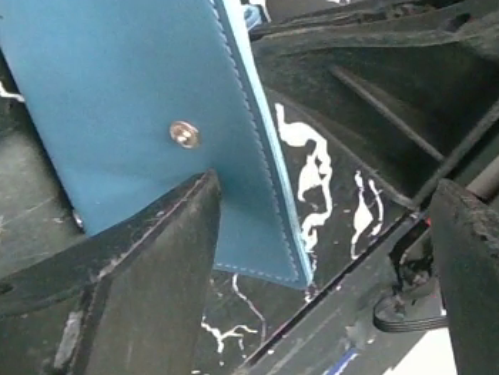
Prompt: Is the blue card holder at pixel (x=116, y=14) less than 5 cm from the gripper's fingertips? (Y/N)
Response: N

